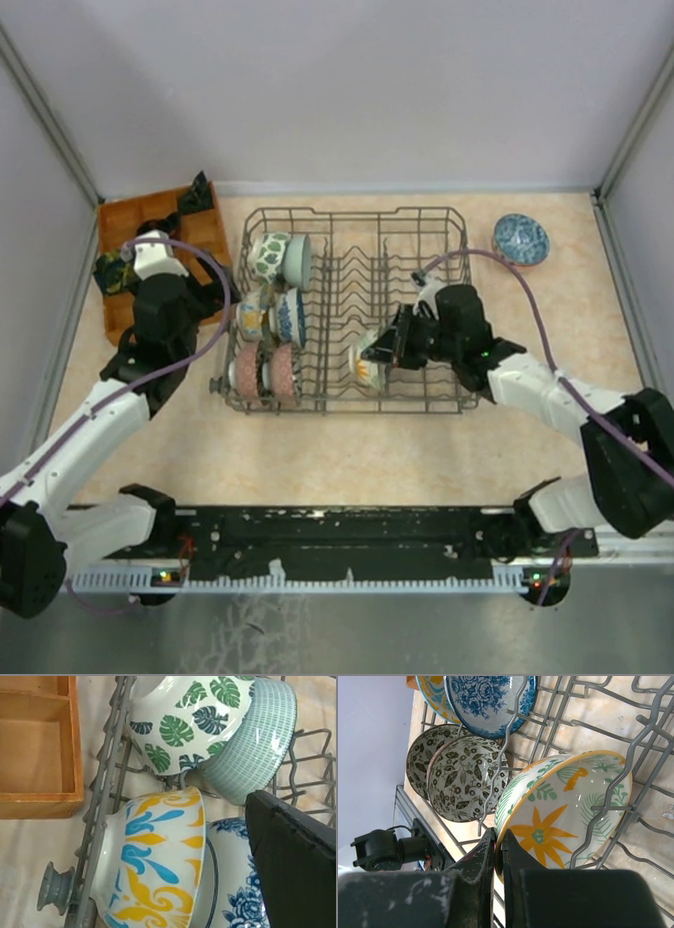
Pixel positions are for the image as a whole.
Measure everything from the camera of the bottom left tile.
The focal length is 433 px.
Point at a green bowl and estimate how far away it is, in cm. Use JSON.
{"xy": [256, 740], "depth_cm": 31.6}
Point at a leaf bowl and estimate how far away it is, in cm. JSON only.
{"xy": [185, 707], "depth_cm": 31.0}
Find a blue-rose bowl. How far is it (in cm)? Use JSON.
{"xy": [234, 923], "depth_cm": 25.5}
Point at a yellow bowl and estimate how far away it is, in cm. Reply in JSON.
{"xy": [151, 873], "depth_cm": 24.1}
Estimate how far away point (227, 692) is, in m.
0.314
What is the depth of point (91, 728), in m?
0.398
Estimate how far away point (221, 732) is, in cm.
31.2
